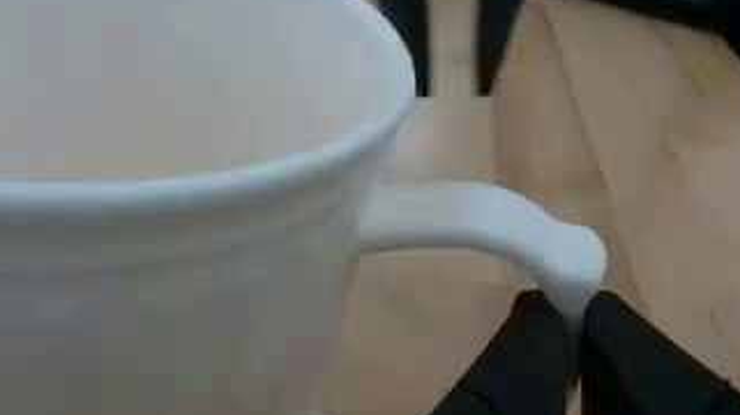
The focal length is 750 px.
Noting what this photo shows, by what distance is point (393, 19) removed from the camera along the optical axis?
171mm

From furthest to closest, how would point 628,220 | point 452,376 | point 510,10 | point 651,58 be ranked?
1. point 651,58
2. point 628,220
3. point 452,376
4. point 510,10

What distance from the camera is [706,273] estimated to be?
0.887 feet

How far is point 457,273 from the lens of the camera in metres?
0.245

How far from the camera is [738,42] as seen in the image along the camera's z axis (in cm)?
51.2

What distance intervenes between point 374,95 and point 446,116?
23.3 cm

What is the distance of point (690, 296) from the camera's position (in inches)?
10.08

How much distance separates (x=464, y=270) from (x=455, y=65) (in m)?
0.166

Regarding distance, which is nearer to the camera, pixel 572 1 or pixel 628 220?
pixel 628 220

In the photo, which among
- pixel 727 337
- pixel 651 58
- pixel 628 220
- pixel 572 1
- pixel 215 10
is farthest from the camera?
pixel 572 1

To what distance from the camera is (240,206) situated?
7.8 centimetres

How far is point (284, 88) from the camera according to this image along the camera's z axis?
12.6 cm

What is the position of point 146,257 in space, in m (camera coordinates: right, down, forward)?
(-0.021, 0.005, 0.076)

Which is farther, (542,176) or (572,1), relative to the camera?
(572,1)

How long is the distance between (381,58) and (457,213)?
0.025 meters

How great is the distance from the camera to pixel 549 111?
36.1cm

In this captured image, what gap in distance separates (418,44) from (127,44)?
0.206 feet

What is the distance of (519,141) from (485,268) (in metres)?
0.098

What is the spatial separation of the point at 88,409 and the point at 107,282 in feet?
0.054

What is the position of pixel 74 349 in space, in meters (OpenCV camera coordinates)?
(-0.028, 0.014, 0.079)

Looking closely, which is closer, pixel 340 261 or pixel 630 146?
pixel 340 261

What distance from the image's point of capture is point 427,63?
174 millimetres

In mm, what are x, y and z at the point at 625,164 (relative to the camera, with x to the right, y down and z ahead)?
(118, -20, 330)
